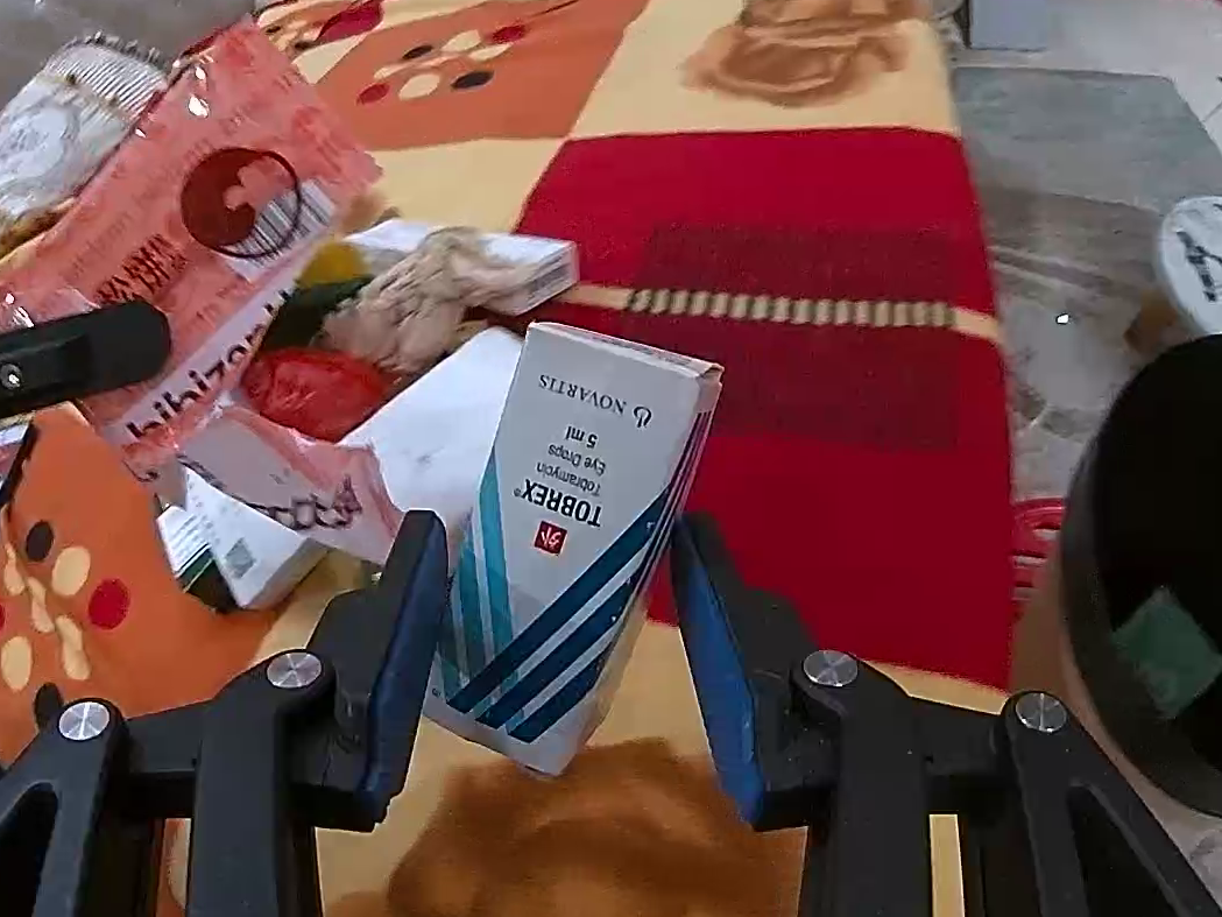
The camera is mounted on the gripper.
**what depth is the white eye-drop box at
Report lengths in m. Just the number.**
0.103

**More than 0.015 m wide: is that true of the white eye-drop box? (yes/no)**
Yes

